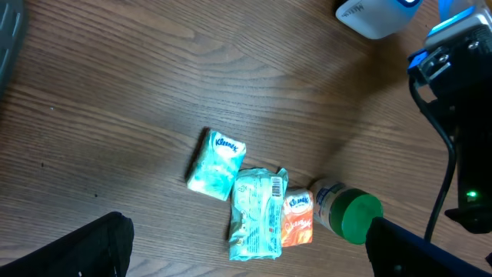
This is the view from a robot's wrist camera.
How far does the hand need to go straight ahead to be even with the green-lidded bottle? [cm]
16.2
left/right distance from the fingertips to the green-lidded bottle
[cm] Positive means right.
12.2
